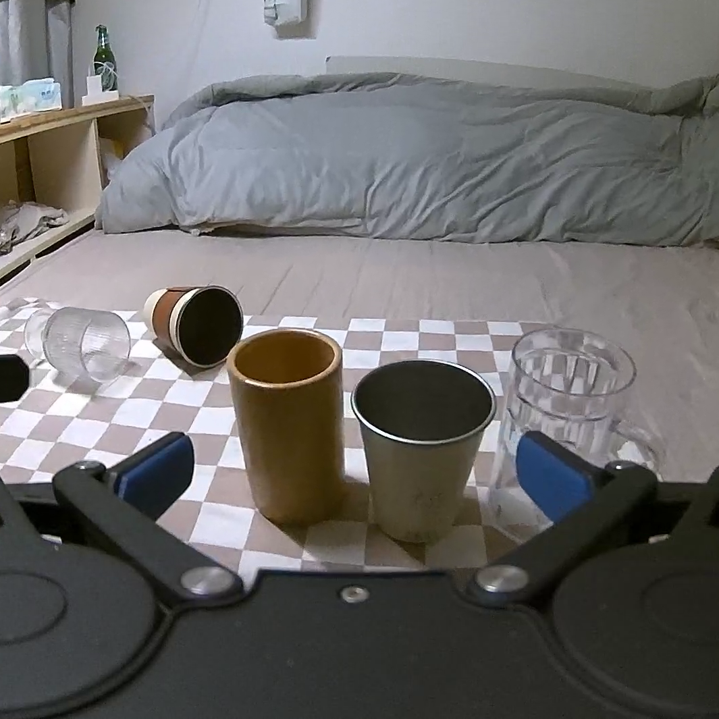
Query: In a mirrored, selfie-style preview of this shot, which way from the grey metal cup at (424, 414) is the wooden cup at (271, 386): left or right?
Result: right
Query: If I flick the checkered cloth at (57, 426) sideways toward whichever left-or-right border of the image is farthest, does it go left or right?
Result: right
Query: If one person said the wooden cup at (271, 386) is left of the grey metal cup at (424, 414) and another said the grey metal cup at (424, 414) is left of the wooden cup at (271, 386), which claim would be right, the second claim or the first claim?
Result: the first claim
